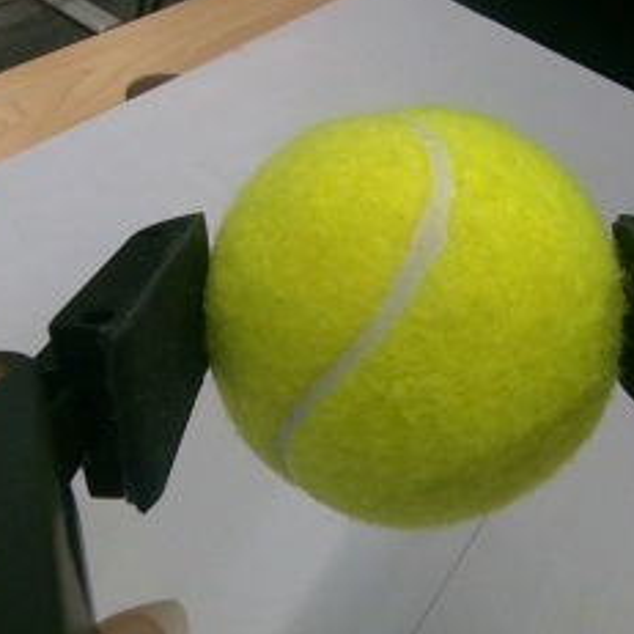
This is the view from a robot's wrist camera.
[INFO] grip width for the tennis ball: 5.9 centimeters
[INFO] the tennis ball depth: 6.9 centimeters
